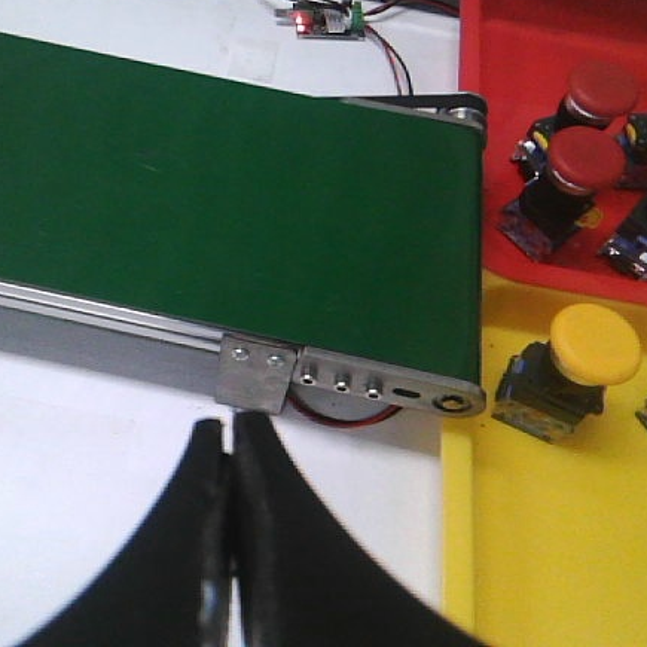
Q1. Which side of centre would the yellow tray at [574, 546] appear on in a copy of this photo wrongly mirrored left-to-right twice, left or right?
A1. Right.

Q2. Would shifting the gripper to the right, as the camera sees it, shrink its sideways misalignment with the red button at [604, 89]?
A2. Yes.

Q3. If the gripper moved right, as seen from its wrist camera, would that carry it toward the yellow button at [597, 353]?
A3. Yes.

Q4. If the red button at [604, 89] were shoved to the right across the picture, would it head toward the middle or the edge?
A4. The edge.

